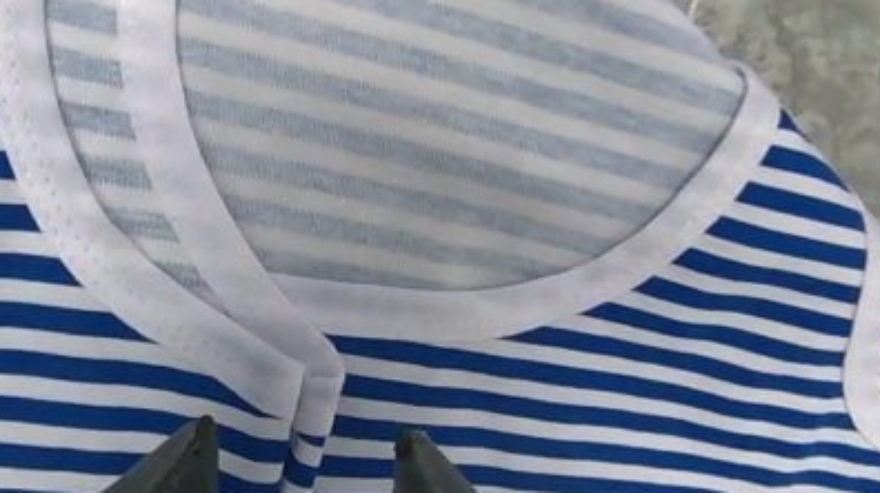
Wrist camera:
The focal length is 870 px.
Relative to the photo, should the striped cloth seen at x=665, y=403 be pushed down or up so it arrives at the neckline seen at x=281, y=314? Up.
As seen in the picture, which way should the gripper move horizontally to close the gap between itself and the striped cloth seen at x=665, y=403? Right.
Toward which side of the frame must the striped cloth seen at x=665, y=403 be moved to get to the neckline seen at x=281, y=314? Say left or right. Left.
